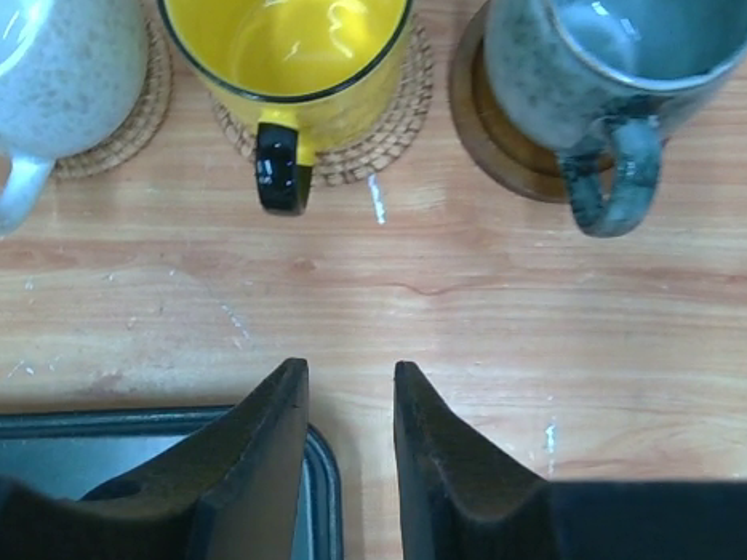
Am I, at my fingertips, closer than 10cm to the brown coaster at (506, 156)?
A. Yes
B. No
B. No
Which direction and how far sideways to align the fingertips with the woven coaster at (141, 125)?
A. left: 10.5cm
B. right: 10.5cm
A. left: 10.5cm
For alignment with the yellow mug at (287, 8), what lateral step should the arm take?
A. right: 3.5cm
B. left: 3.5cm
B. left: 3.5cm
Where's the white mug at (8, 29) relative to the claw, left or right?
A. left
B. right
A. left
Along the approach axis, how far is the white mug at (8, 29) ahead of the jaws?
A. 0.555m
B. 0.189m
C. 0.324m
B. 0.189m
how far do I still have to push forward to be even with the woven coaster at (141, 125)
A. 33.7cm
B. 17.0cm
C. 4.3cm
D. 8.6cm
B. 17.0cm
